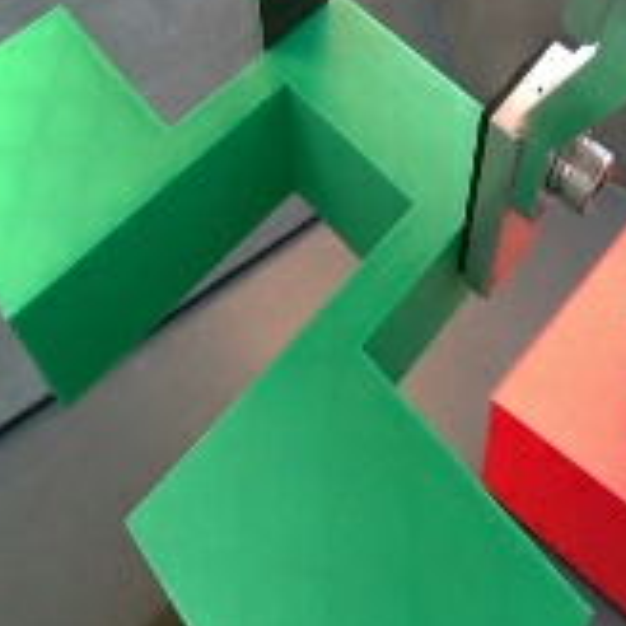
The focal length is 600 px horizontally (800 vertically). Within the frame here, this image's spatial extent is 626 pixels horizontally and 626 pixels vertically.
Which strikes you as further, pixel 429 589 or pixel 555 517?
pixel 555 517

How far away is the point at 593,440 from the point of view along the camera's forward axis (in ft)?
0.903

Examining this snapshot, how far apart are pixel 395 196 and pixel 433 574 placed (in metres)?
0.065

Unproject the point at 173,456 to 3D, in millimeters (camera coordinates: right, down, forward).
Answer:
(-80, 62, 356)

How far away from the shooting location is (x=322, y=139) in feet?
0.486

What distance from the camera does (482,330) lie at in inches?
16.00

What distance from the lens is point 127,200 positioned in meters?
0.135

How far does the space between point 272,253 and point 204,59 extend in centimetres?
12.9

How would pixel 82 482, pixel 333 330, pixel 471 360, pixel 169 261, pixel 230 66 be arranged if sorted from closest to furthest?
pixel 333 330, pixel 169 261, pixel 82 482, pixel 471 360, pixel 230 66

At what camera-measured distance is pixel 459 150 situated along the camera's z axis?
5.41 inches

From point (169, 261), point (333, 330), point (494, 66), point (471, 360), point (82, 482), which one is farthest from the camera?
point (494, 66)

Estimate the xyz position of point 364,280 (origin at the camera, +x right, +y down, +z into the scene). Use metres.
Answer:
(0.011, -0.005, 0.123)

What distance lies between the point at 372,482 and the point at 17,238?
89 mm

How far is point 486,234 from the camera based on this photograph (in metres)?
0.121

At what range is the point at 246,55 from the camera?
1.617ft

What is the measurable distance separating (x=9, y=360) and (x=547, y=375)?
12.39 inches

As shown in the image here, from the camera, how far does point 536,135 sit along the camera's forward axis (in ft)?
0.344

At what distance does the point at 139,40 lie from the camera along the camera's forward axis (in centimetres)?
45.4

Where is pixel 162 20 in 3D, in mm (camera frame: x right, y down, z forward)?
(-117, -171, 465)

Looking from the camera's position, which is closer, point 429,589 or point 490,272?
point 429,589

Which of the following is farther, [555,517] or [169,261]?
[555,517]

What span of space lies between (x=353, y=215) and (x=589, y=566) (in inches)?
8.33

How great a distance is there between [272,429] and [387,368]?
32 millimetres
